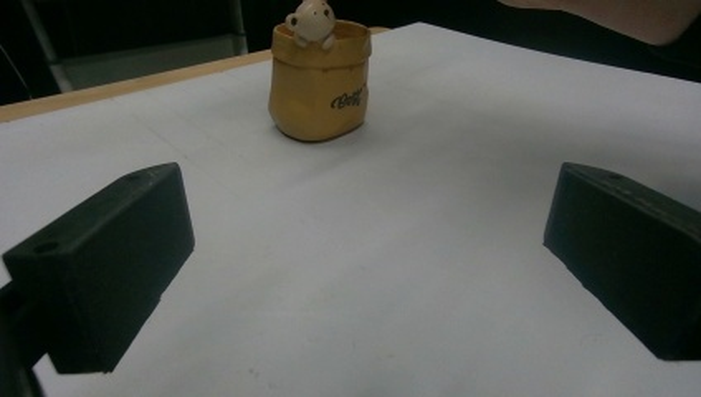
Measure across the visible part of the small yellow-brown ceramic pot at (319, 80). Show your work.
Real size ≈ 7.5 cm
Edges: (272, 68), (367, 74)
Apparent size = √((367 - 272)² + (74 - 68)²) = 95 px
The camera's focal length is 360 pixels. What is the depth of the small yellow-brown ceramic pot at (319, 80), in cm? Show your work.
Distance = focal length × real size / apparent size = 360 × 7.5 / 95 = 28.4 cm
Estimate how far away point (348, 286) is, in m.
0.18
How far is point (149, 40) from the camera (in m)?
1.47
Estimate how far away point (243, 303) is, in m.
0.17
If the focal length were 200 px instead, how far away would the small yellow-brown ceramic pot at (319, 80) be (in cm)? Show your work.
Distance = focal length × real size / apparent size = 200 × 7.5 / 95 = 15.8 cm
